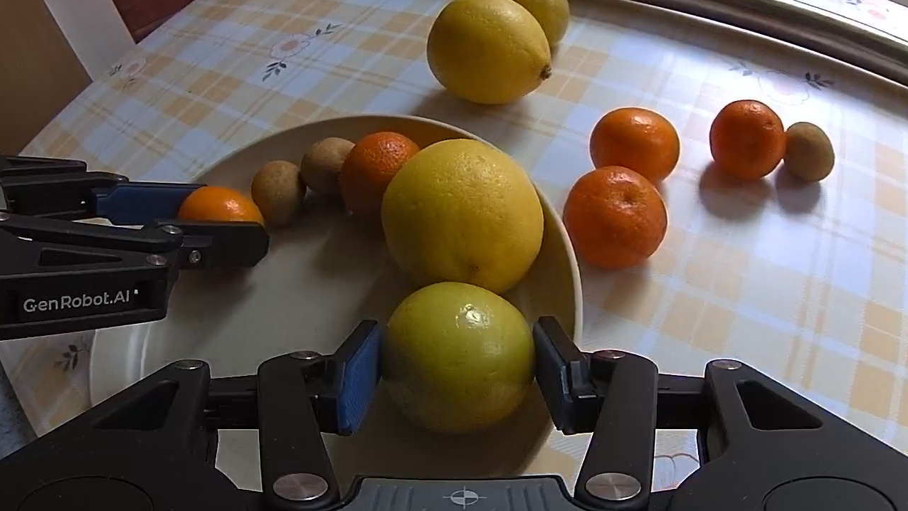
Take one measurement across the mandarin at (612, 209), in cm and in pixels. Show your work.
Actual span ≈ 3.8 cm
Opposite edges: (595, 169), (635, 264)
Span in the image = √((635 - 595)² + (264 - 169)²) = 103 px
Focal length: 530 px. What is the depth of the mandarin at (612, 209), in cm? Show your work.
Distance from the camera = focal length · actual span / span in the image = 530 · 3.8 / 103 = 19.6 cm
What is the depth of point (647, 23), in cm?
30.8
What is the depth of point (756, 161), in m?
0.20
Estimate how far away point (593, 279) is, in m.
0.20
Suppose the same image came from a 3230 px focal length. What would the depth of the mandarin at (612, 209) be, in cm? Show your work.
Distance from the camera = focal length · actual span / span in the image = 3230 · 3.8 / 103 = 119.2 cm
